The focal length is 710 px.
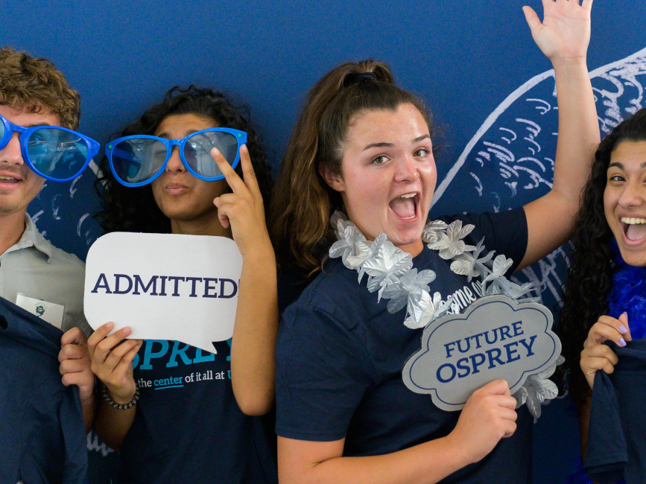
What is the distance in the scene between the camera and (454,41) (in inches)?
87.5

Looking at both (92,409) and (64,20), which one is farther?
(64,20)

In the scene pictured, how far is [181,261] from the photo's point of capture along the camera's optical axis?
5.60 ft

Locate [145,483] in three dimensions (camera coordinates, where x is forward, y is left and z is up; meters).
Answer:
(1.78, 0.45, -0.61)

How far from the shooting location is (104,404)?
180 cm

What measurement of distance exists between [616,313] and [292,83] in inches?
44.5

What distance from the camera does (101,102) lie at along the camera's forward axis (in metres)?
2.15

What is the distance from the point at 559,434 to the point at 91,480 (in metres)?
1.46

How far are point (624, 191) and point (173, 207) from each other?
113 centimetres

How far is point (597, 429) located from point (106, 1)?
1779 mm

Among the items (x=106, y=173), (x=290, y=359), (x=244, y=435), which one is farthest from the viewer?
(x=106, y=173)

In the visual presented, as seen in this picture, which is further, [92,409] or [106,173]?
[106,173]

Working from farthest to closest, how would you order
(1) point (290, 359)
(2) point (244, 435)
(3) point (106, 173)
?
(3) point (106, 173), (2) point (244, 435), (1) point (290, 359)

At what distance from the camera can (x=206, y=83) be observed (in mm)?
2170

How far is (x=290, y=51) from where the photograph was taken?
2193 mm

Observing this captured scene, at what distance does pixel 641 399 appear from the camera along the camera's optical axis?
1.63 meters

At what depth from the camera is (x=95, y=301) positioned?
1659mm

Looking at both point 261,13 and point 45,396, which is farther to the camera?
point 261,13

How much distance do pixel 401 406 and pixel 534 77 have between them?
3.98 feet

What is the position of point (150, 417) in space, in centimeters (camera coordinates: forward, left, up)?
(179, 44, -45)

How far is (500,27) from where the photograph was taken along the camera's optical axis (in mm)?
2225

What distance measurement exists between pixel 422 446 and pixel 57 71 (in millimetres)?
1269

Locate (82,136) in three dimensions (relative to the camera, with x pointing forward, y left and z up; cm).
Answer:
(174, 60, 26)
